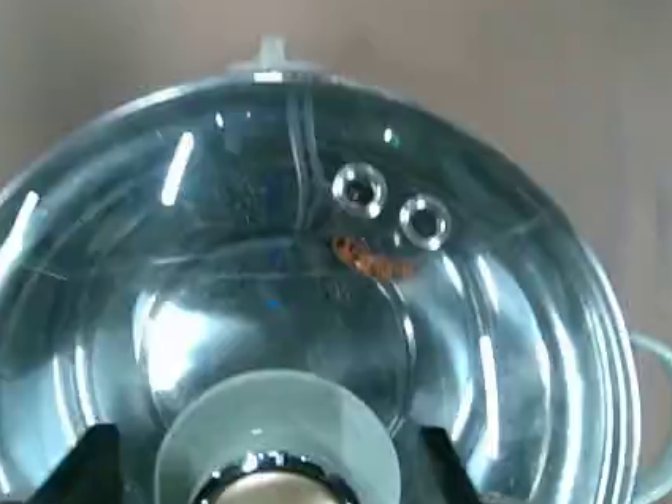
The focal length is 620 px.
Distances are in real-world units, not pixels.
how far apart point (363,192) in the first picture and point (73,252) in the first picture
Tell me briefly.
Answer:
~4.4 inches
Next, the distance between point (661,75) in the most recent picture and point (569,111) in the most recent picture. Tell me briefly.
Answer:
2.1 inches
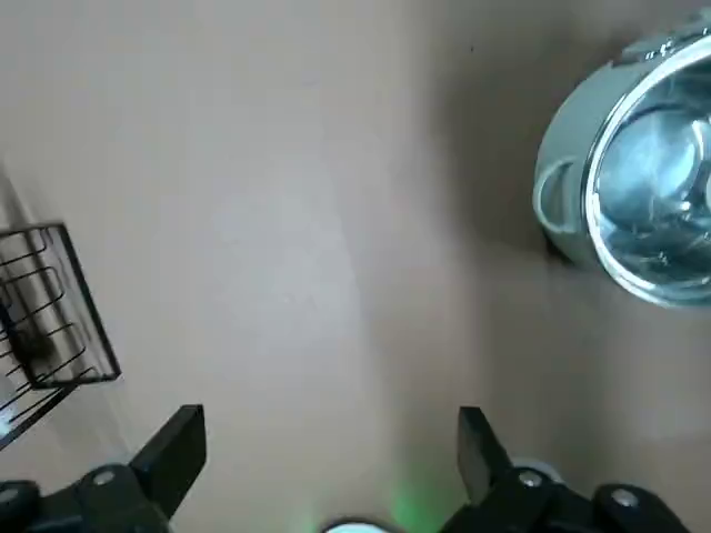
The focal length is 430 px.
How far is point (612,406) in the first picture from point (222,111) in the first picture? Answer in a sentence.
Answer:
My estimate is 6.8 inches.
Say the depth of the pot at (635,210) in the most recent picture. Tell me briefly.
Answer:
Estimated at 18.9 inches.
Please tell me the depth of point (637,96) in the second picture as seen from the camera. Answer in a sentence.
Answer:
It's about 13.7 inches away.
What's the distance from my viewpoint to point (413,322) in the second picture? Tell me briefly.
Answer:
Looks like 22.3 inches.
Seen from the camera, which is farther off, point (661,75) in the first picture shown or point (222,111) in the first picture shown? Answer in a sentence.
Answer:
Point (661,75) in the first picture shown is further.
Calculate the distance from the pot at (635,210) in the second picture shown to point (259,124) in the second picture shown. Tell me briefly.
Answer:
About 17.2 inches, straight-line.
